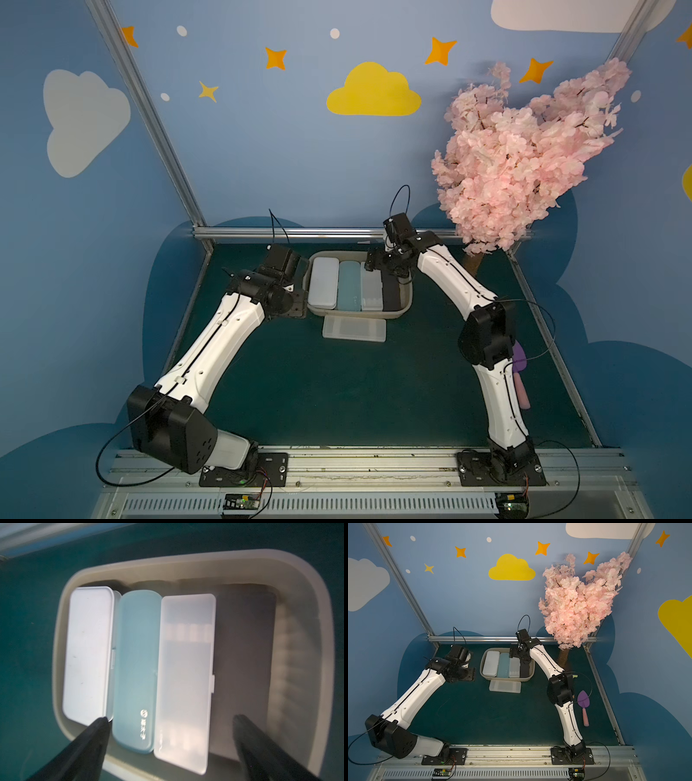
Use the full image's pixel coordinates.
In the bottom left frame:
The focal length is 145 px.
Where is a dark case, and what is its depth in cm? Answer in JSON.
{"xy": [244, 657], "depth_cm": 17.3}
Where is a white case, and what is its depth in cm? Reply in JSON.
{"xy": [88, 653], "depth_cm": 21.8}
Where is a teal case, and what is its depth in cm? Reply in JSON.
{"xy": [137, 657], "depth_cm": 20.3}
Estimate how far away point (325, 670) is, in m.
0.125
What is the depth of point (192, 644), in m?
0.176
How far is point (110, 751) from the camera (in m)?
0.209
